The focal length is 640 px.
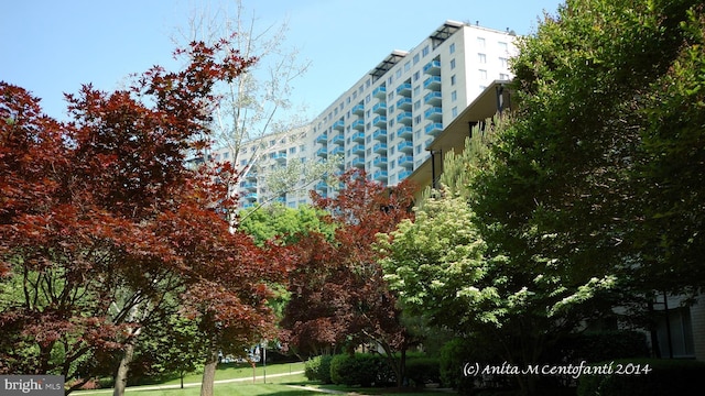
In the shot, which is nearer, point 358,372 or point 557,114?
point 557,114

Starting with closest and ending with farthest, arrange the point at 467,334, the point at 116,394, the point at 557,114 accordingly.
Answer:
the point at 557,114 → the point at 116,394 → the point at 467,334

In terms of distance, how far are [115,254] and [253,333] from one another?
8.50ft

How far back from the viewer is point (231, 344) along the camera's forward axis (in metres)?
9.34

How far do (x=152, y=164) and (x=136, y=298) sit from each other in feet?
6.11

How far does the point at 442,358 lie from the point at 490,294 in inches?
234

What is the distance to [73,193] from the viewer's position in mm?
8305

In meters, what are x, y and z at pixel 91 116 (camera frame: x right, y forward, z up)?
(-3.56, 8.68, 1.12)

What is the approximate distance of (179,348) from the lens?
9023 mm

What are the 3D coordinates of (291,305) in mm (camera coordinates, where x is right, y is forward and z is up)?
(-2459, 25547, -4320)

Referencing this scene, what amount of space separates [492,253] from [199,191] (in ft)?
33.5

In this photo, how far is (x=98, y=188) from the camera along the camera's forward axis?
8469 millimetres

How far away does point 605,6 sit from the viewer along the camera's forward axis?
8.88m

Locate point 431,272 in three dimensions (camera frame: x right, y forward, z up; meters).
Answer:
(2.13, 17.17, -2.01)

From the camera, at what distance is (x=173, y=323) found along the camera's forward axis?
9.11 meters

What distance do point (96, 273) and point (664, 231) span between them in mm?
7386

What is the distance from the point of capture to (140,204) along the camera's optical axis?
28.7 ft

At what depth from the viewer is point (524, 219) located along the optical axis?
10148 mm

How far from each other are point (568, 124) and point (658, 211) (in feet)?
5.83

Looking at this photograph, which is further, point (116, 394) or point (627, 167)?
point (116, 394)

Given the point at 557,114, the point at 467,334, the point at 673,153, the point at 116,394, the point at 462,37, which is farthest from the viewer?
the point at 462,37

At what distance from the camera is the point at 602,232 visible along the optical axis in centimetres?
966

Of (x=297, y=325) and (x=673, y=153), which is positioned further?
(x=297, y=325)
